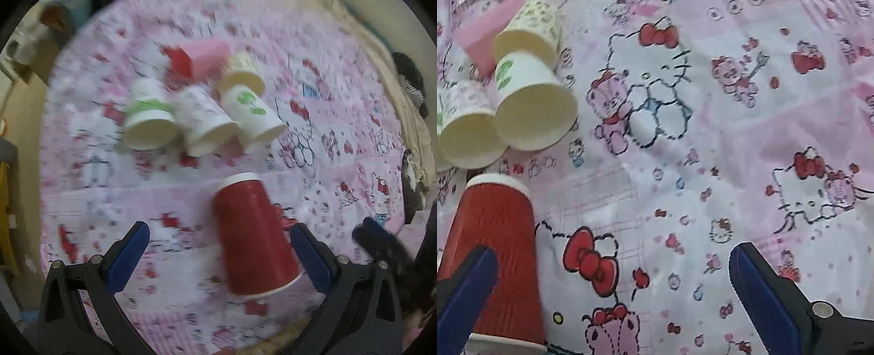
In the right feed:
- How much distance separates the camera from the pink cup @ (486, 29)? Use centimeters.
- 28.9 centimeters
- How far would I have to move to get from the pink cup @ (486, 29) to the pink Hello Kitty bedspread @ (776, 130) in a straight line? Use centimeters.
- 32.3 centimeters
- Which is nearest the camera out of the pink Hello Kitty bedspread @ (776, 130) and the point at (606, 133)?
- the pink Hello Kitty bedspread @ (776, 130)
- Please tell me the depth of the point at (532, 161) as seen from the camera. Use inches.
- 10.6 inches
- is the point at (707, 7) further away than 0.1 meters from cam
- yes
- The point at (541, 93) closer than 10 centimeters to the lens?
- no
